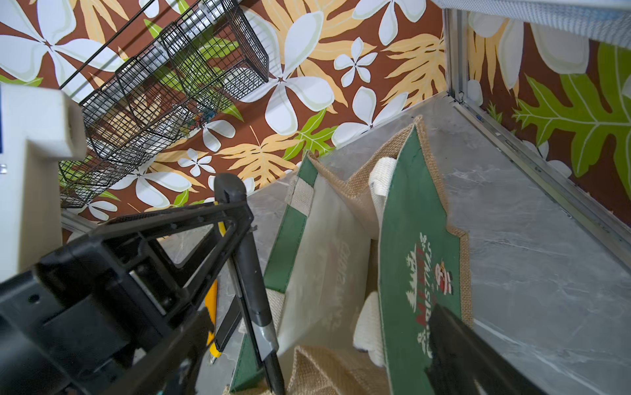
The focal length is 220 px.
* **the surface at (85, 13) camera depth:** 40.2 cm.
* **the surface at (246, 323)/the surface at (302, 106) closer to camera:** The surface at (246, 323).
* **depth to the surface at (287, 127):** 61.0 cm.
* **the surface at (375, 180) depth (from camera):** 20.2 cm.
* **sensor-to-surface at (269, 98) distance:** 55.0 cm.
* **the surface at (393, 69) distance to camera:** 53.8 cm.
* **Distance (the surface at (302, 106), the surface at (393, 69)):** 23.5 cm.
